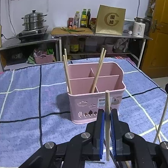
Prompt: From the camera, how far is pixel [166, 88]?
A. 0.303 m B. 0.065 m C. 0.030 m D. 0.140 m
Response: D

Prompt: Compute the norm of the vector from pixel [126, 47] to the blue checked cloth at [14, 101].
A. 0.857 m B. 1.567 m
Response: B

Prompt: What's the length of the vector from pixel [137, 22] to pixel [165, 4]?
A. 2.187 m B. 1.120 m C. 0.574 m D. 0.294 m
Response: C

